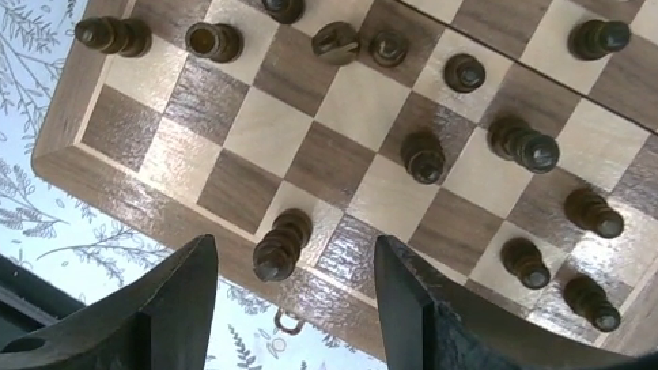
the board at (102, 161) side relative to gripper (left/right): Left
the board at (102, 161) along-axis offset from the jaw tips: 3 inches
